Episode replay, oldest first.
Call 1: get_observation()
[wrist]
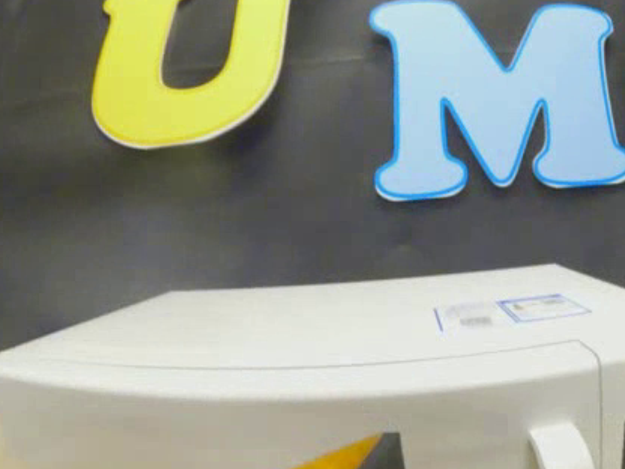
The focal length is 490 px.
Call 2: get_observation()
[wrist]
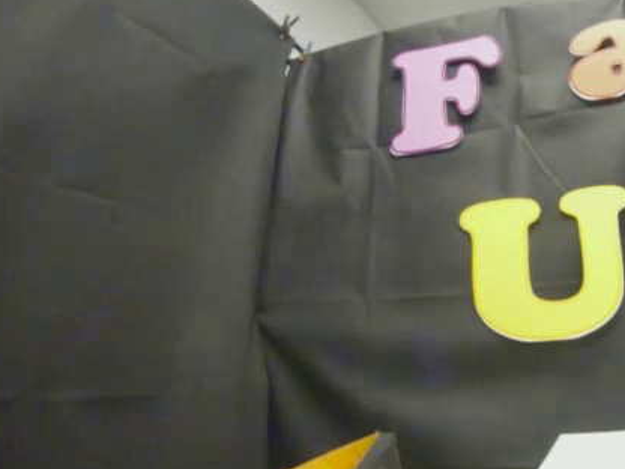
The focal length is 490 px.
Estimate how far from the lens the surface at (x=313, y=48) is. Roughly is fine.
Around 63 inches.
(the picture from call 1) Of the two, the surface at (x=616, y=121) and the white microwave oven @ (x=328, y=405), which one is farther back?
The surface at (x=616, y=121).
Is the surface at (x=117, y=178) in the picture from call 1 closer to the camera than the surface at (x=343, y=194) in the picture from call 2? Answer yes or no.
Yes.
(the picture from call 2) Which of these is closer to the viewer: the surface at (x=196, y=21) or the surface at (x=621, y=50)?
The surface at (x=621, y=50).
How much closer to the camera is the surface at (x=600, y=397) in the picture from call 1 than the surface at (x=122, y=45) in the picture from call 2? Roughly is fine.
31 inches.
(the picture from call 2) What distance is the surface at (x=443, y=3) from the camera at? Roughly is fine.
Around 101 inches.
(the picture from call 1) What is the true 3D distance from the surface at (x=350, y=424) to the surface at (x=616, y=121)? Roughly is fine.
Around 24 inches.
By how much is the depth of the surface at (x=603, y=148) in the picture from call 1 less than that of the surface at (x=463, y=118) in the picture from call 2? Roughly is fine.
21 inches.
